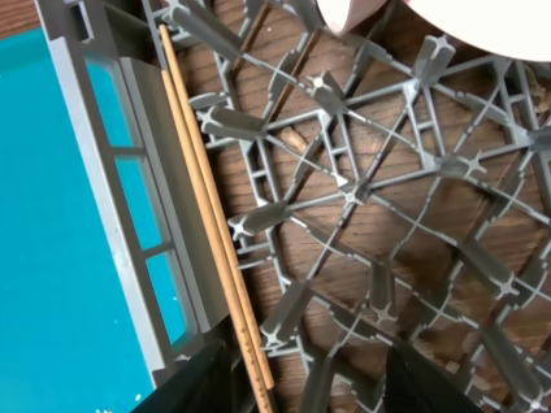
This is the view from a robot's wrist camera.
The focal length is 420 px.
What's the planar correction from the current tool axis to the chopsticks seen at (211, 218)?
6.0 centimeters left, then 4.2 centimeters down
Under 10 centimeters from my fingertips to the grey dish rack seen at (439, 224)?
Nope
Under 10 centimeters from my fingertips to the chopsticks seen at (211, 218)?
Nope
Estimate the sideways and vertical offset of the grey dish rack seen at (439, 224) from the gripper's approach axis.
8.2 centimeters right, then 4.7 centimeters down
